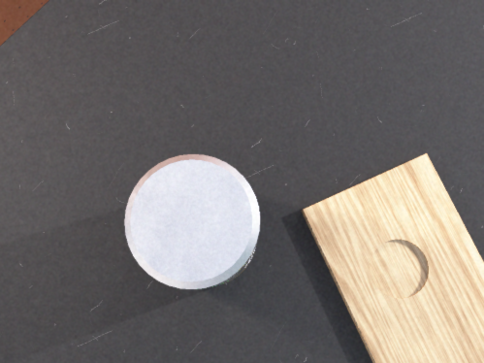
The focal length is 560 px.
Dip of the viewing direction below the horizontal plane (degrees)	80
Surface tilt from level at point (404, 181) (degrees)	0
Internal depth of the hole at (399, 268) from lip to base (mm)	3
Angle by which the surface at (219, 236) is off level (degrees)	0
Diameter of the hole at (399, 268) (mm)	41
